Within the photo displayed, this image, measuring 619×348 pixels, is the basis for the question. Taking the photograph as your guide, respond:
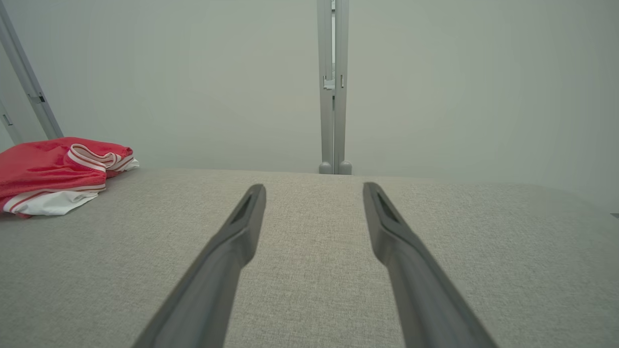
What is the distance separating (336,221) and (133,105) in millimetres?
765

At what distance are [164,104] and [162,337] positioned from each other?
0.820 meters

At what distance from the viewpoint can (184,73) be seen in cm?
67.7

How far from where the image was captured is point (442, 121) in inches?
24.75

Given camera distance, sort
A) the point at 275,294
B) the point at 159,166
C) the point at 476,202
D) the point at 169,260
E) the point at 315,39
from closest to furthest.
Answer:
the point at 275,294 → the point at 169,260 → the point at 476,202 → the point at 315,39 → the point at 159,166

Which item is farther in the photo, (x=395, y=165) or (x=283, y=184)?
(x=395, y=165)

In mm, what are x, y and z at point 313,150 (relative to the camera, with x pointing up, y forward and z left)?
(68, 714, -12)

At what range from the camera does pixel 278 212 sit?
33.8cm

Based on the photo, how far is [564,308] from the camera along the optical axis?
21.1 centimetres

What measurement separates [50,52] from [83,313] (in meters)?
0.911

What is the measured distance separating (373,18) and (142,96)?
26.93 inches

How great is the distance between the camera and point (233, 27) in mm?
614

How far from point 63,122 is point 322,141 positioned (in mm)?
888

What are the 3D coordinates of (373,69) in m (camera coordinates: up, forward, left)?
(0.260, 0.610, -0.160)

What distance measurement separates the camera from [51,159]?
0.392 meters

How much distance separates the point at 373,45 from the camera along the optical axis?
1.935 feet

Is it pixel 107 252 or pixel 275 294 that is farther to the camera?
pixel 107 252

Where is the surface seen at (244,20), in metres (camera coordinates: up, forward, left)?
(0.385, 0.605, 0.163)

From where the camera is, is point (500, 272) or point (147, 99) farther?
point (147, 99)

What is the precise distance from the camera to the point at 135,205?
0.367 m

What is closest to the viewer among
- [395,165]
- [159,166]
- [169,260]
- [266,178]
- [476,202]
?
[169,260]

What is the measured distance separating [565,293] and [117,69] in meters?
1.027

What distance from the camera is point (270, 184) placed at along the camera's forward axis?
16.47 inches
